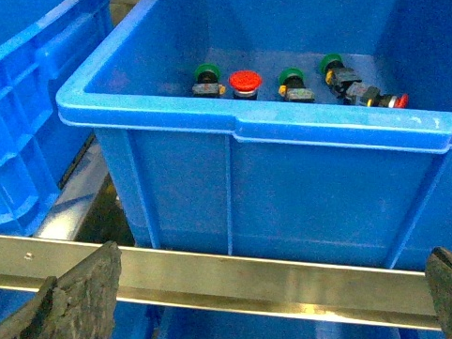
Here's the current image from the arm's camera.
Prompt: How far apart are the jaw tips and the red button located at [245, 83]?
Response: It's 0.434 m.

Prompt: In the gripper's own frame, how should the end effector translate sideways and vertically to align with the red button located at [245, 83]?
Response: It's 0.005 m right and 0.081 m down in the gripper's frame.

